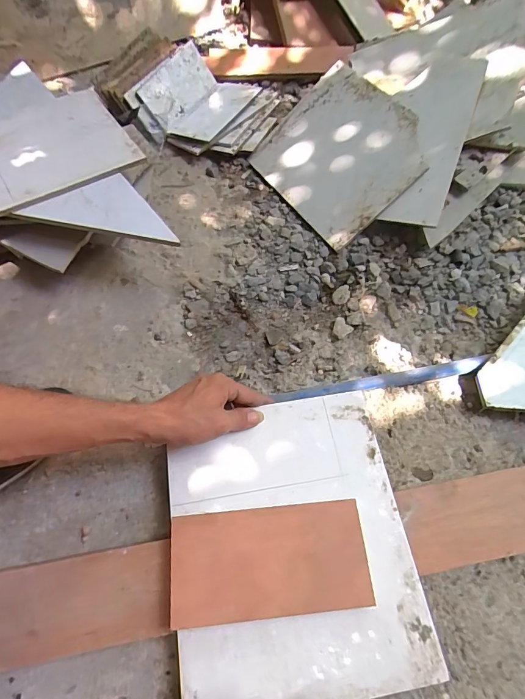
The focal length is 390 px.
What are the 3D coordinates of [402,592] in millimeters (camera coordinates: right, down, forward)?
(145, 252, 403)

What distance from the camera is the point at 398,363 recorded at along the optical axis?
0.581 m

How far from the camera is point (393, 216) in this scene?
0.663 metres

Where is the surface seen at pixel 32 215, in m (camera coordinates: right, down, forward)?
(-0.324, -0.190, 0.547)

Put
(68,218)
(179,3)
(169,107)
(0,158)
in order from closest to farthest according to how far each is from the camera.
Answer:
1. (68,218)
2. (0,158)
3. (169,107)
4. (179,3)

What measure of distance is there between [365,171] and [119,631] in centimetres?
73.7

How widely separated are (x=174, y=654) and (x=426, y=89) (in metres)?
0.898

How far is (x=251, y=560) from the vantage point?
0.395 metres

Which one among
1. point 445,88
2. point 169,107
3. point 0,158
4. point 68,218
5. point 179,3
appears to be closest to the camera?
point 68,218

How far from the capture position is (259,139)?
2.643ft

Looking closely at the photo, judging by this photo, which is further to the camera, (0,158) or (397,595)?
(0,158)

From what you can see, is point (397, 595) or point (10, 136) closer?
point (397, 595)

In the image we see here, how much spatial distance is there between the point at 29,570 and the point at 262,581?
24.8 cm

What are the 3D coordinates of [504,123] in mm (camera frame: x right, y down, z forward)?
(401, -374, 643)

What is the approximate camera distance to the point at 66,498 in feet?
1.551

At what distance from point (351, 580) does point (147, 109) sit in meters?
0.842

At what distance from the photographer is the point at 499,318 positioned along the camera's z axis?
637mm

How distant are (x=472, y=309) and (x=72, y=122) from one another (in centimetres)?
73.2

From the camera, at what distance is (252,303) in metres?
0.644

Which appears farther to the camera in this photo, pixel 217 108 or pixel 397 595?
pixel 217 108

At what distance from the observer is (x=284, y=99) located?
3.000 feet

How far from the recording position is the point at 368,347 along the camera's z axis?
60.3cm

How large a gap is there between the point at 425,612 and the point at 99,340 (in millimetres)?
532
